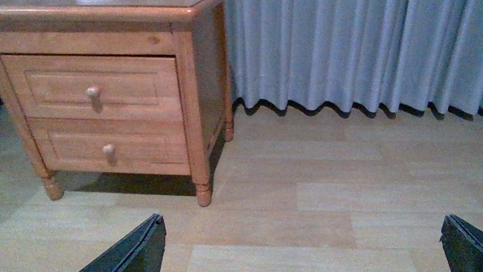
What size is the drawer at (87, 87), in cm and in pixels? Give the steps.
True size ≈ 35.4 cm
Endpoints: (13, 86), (178, 89)
Apparent size = sqrt((178 - 13)^2 + (89 - 86)^2) = 165 px
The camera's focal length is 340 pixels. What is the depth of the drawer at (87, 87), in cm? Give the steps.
Depth = focal length * true size / apparent size = 340 * 35.4 / 165 = 72.9 cm
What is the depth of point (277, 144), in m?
1.21
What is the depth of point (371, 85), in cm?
109.2
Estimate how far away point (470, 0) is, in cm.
94.4
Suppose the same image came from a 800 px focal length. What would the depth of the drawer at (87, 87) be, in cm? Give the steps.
Depth = focal length * true size / apparent size = 800 * 35.4 / 165 = 171.6 cm
